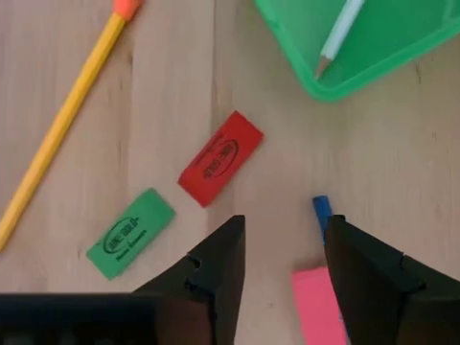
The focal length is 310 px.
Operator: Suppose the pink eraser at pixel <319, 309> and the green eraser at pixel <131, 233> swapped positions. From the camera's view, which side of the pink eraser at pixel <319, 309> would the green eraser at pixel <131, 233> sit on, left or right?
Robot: right
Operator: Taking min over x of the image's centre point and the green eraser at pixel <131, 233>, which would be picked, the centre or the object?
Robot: the object
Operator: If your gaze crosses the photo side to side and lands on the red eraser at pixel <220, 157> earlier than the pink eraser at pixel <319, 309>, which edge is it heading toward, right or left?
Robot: right
